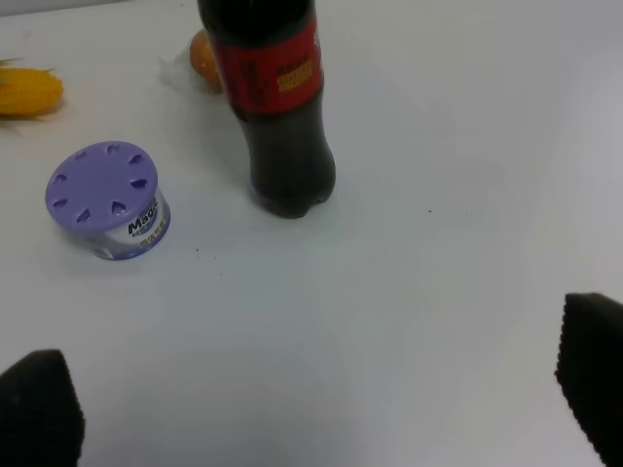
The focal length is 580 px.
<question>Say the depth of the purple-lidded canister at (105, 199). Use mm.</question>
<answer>~414 mm</answer>
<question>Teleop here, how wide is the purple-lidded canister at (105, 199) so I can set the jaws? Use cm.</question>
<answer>~7.2 cm</answer>
